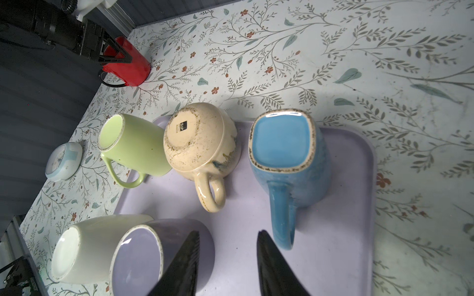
If the photo were rotated 360 degrees, which side would the green mug near [130, 137] end up on, right or left?
left
Passing an item from the spot of the green mug near [130, 137] to the spot of the blue mug near [288, 154], which image direction does it move: right or left?
right
To make the blue mug near [288, 154] bump the speckled beige round mug near [203, 149] by a sideways shove, should the shove go rightward or leftward, as the camera sees it?
leftward
